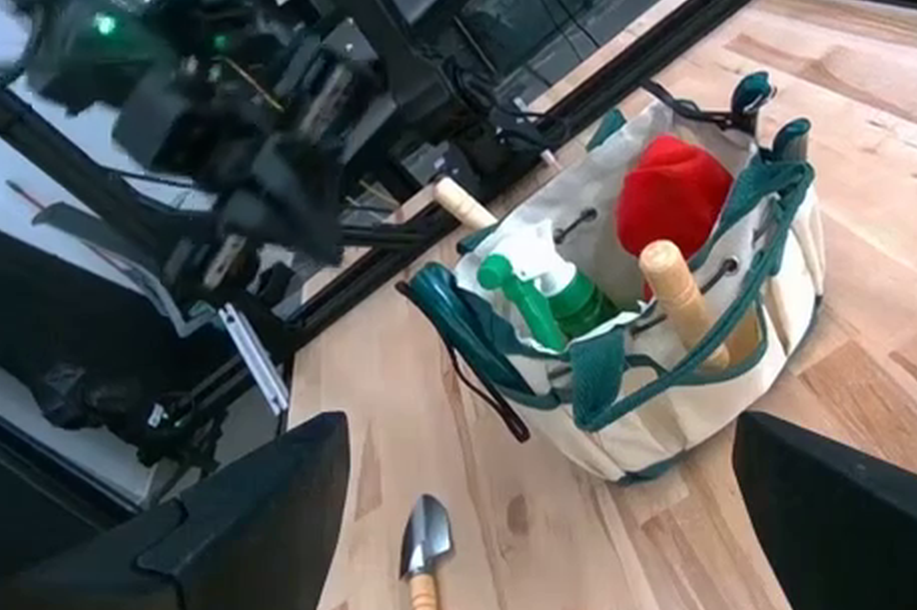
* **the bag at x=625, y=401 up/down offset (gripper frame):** 3.1 in down
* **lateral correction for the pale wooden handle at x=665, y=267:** Right
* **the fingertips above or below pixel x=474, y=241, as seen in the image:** Below
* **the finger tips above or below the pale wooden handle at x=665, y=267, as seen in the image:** Below
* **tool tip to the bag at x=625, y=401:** 7.3 in
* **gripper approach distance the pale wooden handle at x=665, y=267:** 5.5 in
